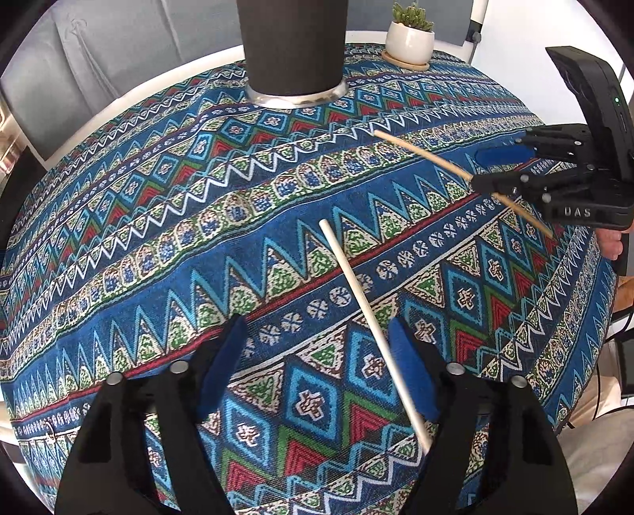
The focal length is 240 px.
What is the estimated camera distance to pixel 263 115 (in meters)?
0.20

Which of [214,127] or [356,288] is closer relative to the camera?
[356,288]

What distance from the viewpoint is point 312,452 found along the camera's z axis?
0.309 feet

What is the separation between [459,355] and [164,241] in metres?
0.20

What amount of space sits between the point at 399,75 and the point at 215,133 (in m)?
0.27

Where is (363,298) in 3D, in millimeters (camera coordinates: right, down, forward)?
(26, 22, 129)

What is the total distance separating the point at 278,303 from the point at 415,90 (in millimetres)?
302

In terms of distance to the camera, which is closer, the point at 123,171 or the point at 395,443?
the point at 395,443

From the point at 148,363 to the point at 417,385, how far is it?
14.2 cm

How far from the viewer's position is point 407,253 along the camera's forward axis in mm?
141

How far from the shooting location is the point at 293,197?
15.7cm

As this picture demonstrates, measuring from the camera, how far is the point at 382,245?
0.468ft

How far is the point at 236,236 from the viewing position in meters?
0.14

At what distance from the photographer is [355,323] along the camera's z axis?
123 mm

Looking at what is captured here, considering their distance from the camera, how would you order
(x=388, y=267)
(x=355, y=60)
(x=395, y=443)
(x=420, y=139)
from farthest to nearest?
(x=355, y=60)
(x=420, y=139)
(x=388, y=267)
(x=395, y=443)

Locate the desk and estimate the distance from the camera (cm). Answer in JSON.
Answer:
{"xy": [158, 221], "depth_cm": 15.1}

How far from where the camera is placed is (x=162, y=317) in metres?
0.12

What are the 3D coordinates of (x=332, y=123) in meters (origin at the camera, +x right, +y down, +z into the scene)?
(0.015, -0.121, 0.195)
